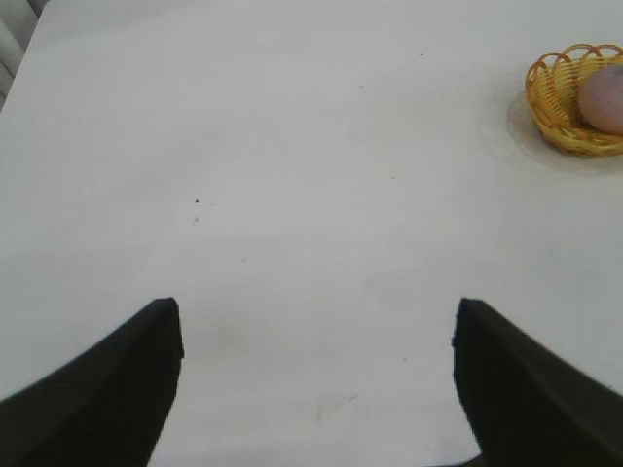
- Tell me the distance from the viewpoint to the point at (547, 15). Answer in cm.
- Estimated at 56.7 centimeters.
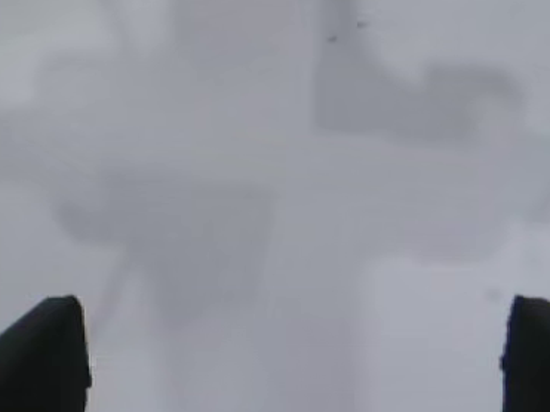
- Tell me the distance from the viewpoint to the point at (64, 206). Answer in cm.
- Estimated at 22.2 centimeters.
